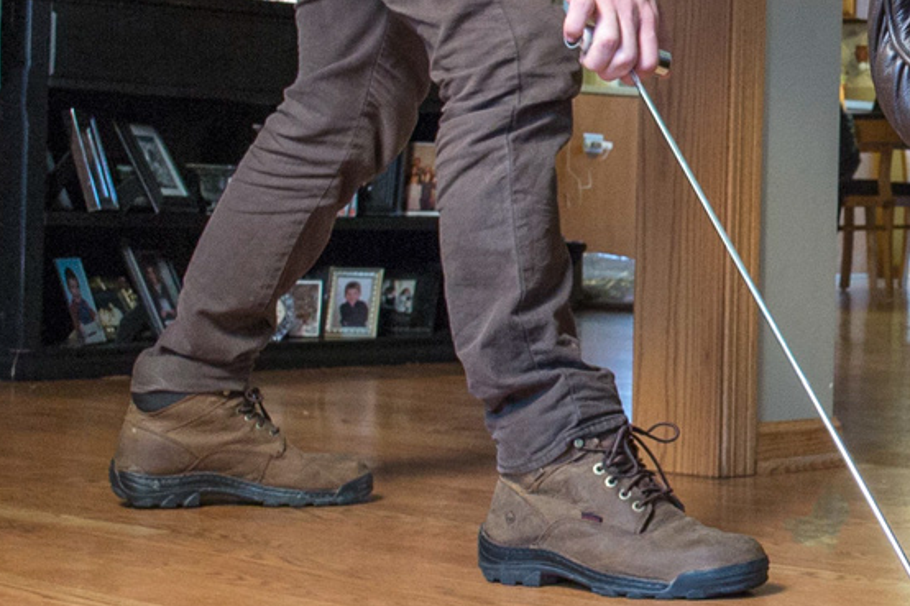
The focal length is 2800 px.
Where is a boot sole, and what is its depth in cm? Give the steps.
Pixel: (611, 585)
Endpoints: (477, 565), (762, 582)
Size in the image = sqrt((762 - 477)**2 + (582 - 565)**2) = 286 px
Physical size ~ 26.9 cm
Distance from the camera = focal length * physical size / size in the image = 2800 * 26.9 / 286 = 263.4 cm
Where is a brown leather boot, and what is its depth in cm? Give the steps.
Pixel: (611, 529)
Endpoints: (491, 508), (769, 559)
Size in the image = sqrt((769 - 491)**2 + (559 - 508)**2) = 283 px
Physical size ~ 26.6 cm
Distance from the camera = focal length * physical size / size in the image = 2800 * 26.6 / 283 = 263.2 cm
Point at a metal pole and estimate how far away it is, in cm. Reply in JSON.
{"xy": [795, 362], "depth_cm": 239.1}
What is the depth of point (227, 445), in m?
3.067
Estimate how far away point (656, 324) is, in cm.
346.8
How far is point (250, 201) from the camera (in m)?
2.986
